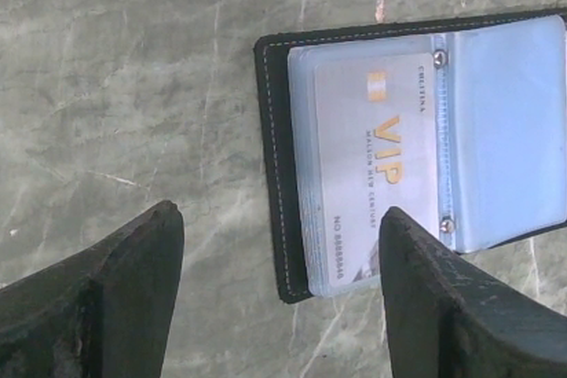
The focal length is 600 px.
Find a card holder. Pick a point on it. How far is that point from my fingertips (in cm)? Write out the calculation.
Where the fingertips would meet: at (279, 213), depth ≈ 14.9 cm
Card holder: at (514, 106), depth ≈ 25.6 cm
Forward = object depth - fingertip depth = 25.6 - 14.9 = 10.7 cm
Right of the fingertips ≈ 9.7 cm
Down from the fingertips ≈ -3.4 cm
Total distance = sqrt(forward^2 + right^2 + down^2) = sqrt(10.7^2 + 9.7^2 + (-3.4)^2) = 14.8 cm
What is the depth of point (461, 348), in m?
0.073
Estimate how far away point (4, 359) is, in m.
0.061
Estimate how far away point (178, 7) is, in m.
0.207
